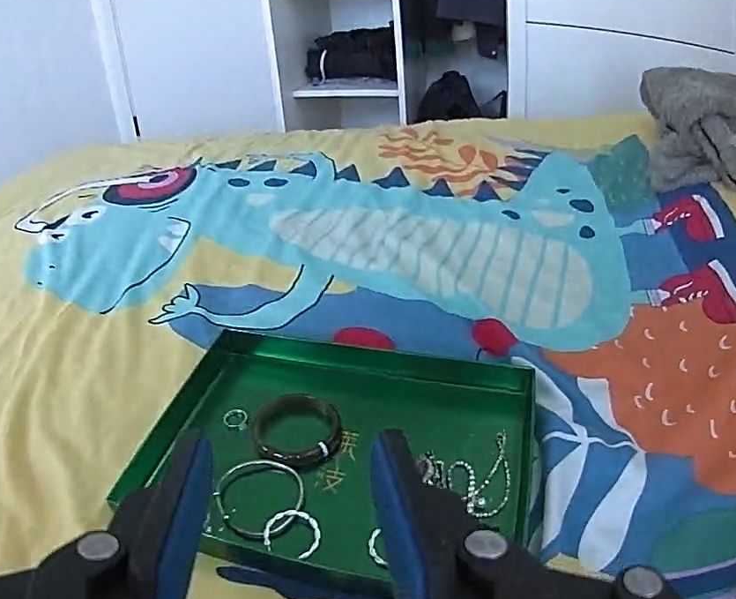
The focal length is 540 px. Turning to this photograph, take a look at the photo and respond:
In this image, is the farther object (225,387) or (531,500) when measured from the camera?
(225,387)

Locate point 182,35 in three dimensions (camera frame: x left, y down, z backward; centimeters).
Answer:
(79.9, -119.0, -211.6)

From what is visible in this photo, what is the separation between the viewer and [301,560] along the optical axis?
318 millimetres

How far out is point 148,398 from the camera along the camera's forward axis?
484 mm

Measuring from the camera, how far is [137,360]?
53.0 cm

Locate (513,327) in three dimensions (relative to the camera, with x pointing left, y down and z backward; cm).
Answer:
(-15.1, 2.9, -54.7)

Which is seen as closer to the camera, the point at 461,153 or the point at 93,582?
the point at 93,582

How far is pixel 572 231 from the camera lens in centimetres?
71.6

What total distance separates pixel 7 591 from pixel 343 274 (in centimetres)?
58.8

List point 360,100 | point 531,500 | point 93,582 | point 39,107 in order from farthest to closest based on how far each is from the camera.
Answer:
1. point 39,107
2. point 360,100
3. point 531,500
4. point 93,582

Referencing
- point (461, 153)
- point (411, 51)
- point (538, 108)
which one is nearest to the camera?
point (461, 153)

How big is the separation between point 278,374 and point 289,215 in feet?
1.138

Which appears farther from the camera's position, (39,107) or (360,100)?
(39,107)

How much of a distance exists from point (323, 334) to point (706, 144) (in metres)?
0.615

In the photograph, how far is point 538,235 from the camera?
2.335ft

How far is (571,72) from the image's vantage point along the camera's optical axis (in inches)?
52.97

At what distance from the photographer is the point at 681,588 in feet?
0.951

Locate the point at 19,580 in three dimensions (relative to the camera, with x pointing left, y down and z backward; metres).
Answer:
(0.056, 0.048, -0.068)

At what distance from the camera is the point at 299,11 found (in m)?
1.619

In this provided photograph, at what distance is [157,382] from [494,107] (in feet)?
5.130

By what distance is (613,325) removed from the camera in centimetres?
53.6

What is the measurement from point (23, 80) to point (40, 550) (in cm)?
218.1

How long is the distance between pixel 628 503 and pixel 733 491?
9.1 centimetres
